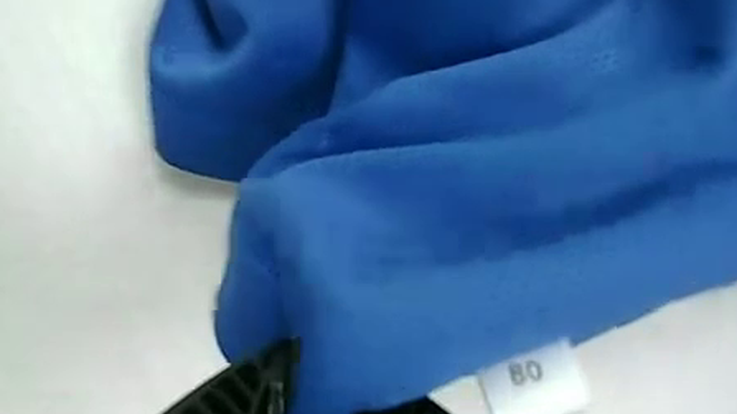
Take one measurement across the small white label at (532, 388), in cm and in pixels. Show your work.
Real span ≈ 2.6 cm
Endpoints: (487, 405), (582, 371)
Span in pixels = sqrt((582 - 487)^2 + (405 - 371)^2) = 101 px
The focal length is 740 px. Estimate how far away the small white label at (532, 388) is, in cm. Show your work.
Distance = focal length * real span / span in pixels = 740 * 2.6 / 101 = 19.0 cm
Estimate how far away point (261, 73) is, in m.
0.167
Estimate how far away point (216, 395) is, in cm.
11.5
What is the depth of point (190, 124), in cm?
18.2
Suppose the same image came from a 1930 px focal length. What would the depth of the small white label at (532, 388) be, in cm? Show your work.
Distance = focal length * real span / span in pixels = 1930 * 2.6 / 101 = 49.7 cm
